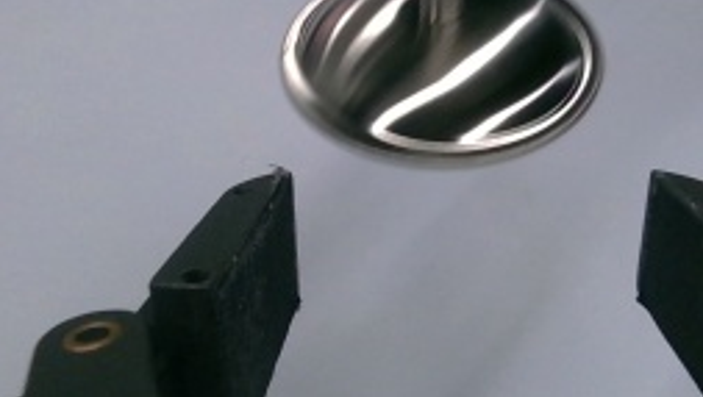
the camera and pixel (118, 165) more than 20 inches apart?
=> no
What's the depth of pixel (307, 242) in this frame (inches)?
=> 9 inches
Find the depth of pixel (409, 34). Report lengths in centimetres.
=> 27 centimetres
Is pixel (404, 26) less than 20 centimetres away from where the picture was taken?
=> no
